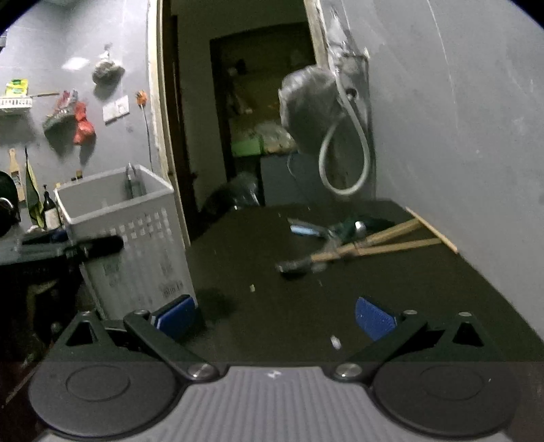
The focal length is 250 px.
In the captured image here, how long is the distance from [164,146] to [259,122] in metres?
1.302

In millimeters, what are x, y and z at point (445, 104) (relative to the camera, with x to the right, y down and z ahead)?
(263, -205, 285)

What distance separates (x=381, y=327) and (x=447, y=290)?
21.5 cm

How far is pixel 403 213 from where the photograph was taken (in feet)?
1.768

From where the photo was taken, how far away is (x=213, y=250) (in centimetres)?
46.6

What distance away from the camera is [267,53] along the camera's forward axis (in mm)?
1839

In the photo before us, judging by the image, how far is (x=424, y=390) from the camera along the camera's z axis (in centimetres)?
4.1

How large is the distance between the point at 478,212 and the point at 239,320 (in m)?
0.331

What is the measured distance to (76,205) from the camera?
217 mm

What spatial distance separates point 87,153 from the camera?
101.5 centimetres

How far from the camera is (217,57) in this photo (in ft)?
6.003

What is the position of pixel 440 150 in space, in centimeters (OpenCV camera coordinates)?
(27.6, -14.5, 33.9)

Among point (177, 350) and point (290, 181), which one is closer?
point (177, 350)

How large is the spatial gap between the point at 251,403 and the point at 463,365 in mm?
54

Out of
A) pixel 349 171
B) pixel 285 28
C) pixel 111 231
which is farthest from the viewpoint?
pixel 285 28

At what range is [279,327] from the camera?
0.239 meters

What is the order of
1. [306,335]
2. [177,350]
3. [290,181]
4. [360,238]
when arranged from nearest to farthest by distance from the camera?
[177,350], [306,335], [360,238], [290,181]

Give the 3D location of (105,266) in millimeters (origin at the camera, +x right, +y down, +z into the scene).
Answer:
(-151, 26, 187)

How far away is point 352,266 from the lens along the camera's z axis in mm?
337

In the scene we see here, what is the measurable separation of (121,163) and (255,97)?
4.686 ft

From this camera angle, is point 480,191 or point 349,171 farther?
point 349,171

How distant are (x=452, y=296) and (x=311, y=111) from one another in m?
0.667
